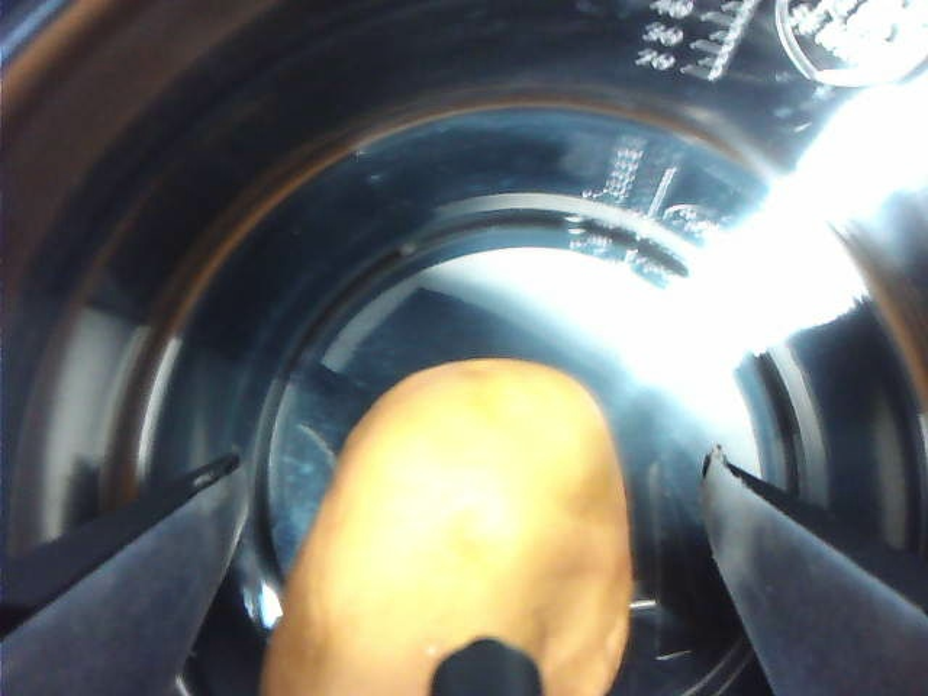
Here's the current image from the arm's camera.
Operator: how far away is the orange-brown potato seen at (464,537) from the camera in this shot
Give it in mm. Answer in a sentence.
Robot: It's about 92 millimetres away.
